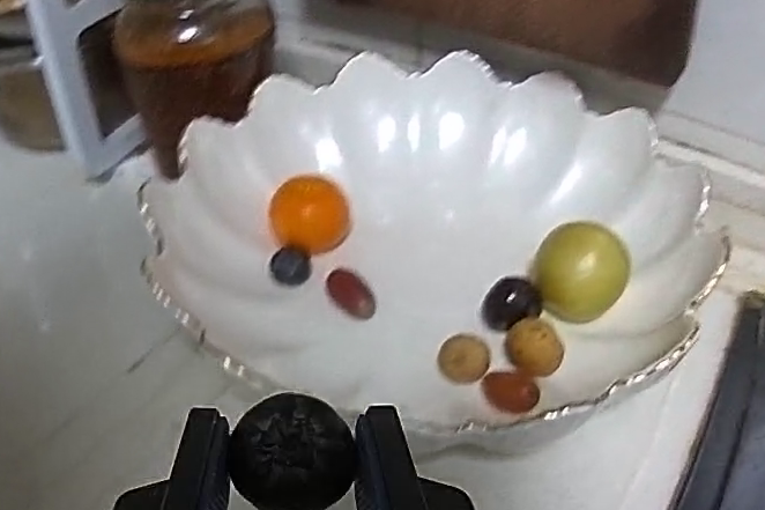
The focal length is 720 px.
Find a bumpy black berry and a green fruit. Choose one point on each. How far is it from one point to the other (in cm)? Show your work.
Bumpy black berry: pixel (290, 465), depth: about 11.5 cm
Green fruit: pixel (582, 271), depth: about 31.0 cm
Difference across the image: about 13.7 cm
Depth difference = 31.0 - 11.5 = 19.5 cm
Total distance = sqrt(difference across the image^2 + depth difference^2) = sqrt(13.7^2 + 19.5^2) = 23.8 cm
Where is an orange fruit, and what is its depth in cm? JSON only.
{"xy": [311, 213], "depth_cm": 37.8}
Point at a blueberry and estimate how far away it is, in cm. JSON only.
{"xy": [290, 265], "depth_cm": 37.1}
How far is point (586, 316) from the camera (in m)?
0.318
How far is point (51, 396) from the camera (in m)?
0.340
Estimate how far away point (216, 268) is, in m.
0.363
